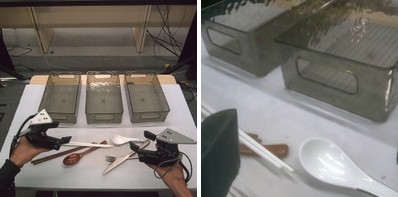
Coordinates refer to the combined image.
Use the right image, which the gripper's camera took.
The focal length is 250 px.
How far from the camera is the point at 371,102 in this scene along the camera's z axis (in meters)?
0.28

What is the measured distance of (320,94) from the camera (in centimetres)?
32.4

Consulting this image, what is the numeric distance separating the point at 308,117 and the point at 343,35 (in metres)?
0.21

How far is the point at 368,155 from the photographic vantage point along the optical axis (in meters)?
0.26

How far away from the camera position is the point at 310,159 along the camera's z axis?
0.25 metres

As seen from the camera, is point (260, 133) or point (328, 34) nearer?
point (260, 133)

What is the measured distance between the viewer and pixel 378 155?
10.22 inches

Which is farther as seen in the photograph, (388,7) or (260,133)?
(388,7)

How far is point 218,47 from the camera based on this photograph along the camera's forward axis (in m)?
0.42

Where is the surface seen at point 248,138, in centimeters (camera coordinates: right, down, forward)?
(-6.0, 4.7, 29.3)

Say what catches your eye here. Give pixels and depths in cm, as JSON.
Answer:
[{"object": "white ceramic spoon", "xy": [327, 162], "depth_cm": 24.5}]

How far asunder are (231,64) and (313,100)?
0.571ft

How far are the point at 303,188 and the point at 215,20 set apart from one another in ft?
1.16

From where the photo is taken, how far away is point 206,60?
1.508 feet

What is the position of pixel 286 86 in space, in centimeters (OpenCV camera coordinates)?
(-1.9, -1.7, 36.2)

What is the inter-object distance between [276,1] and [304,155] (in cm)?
42.3

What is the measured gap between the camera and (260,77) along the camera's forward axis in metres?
0.40

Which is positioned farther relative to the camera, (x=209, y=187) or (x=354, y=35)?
(x=354, y=35)
